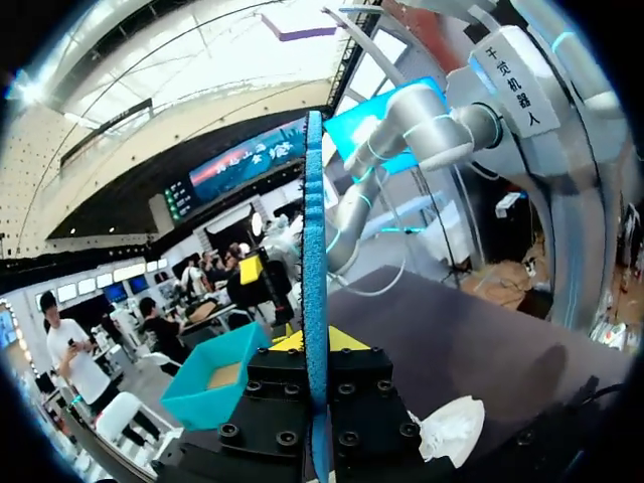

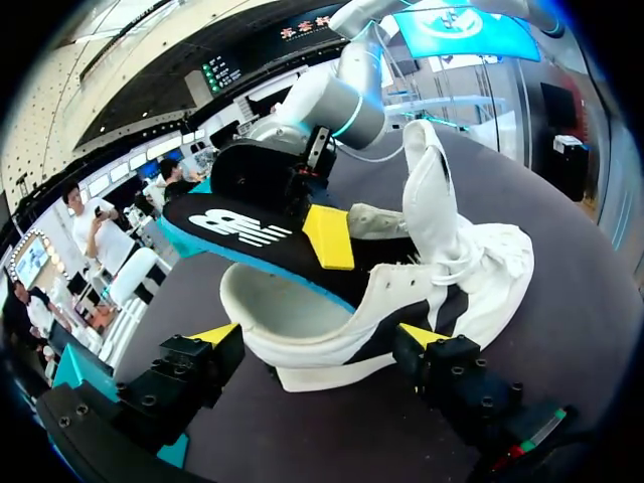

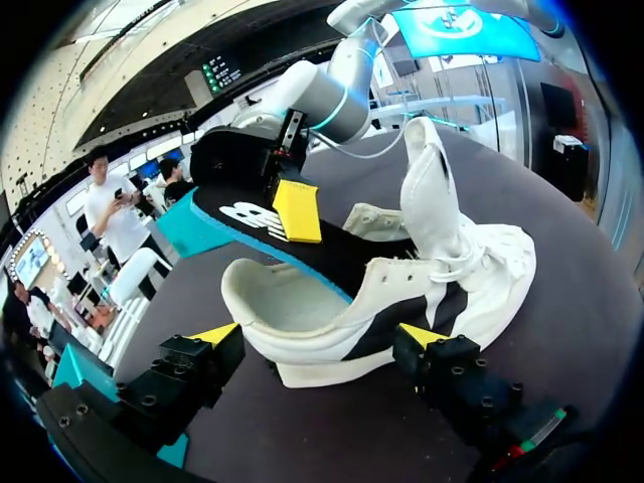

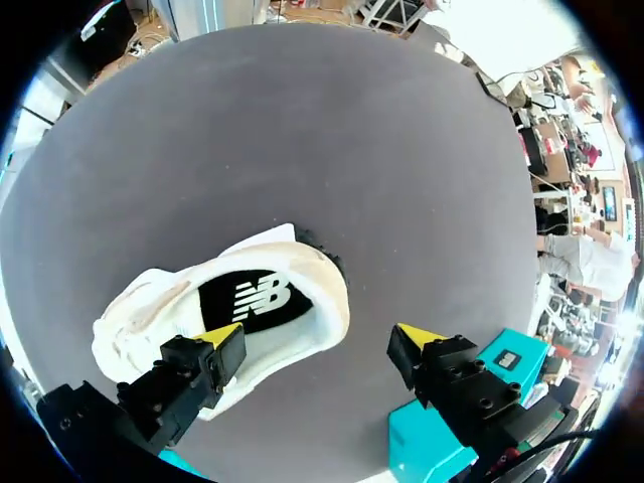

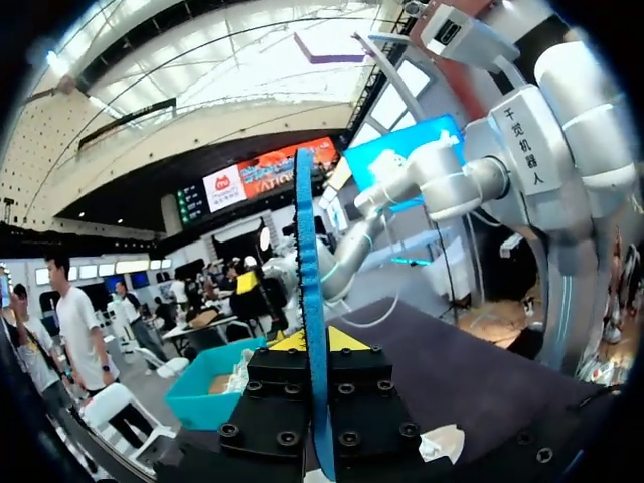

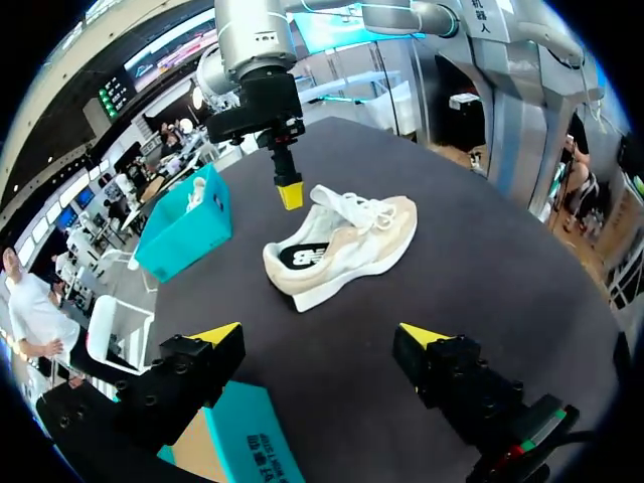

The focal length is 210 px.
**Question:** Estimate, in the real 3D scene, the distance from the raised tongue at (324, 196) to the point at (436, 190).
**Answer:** 12.2in

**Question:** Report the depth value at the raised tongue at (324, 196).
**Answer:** 11.2in

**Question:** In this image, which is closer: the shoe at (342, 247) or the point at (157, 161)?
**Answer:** the shoe at (342, 247)

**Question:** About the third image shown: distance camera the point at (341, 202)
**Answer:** 17.1in

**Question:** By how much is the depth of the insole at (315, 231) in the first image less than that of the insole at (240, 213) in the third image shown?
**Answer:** 2.2in

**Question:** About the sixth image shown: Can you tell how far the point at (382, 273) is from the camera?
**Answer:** 13.9in

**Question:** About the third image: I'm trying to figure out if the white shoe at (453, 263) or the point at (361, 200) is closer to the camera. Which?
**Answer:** the white shoe at (453, 263)

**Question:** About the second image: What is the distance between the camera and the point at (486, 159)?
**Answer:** 14.7in

